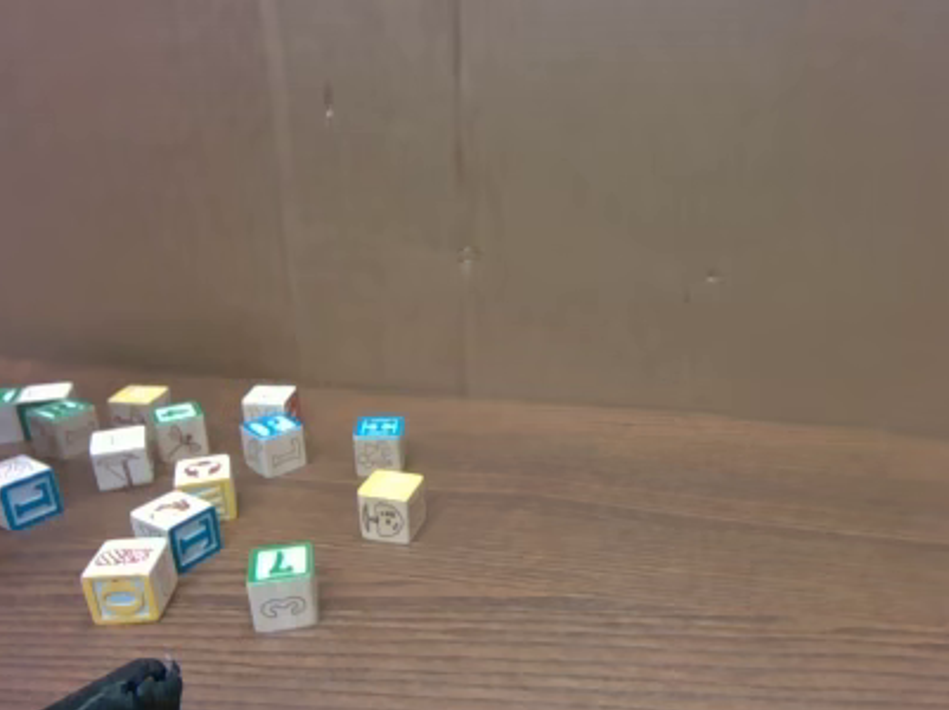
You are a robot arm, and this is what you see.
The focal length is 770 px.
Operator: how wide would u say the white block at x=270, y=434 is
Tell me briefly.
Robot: Around 4.0 centimetres, I'd say.
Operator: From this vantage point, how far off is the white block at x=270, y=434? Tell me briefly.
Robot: Looks like 50.2 centimetres.
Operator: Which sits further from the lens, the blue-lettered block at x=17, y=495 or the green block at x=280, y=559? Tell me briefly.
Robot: The blue-lettered block.
